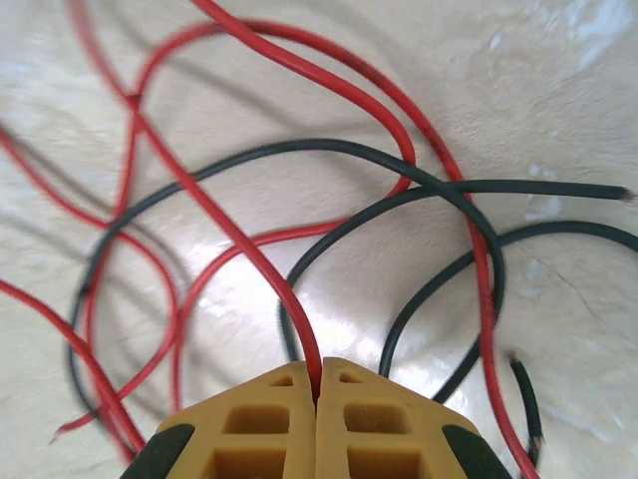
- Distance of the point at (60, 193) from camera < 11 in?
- Yes
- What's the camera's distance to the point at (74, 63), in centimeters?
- Estimated at 12.5 cm.
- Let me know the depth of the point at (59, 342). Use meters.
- Around 0.153 m.
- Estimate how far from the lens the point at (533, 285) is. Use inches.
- That's 4.2 in.
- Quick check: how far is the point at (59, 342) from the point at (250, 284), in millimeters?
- Approximately 88 mm.
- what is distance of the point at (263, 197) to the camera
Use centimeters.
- About 12.0 cm.
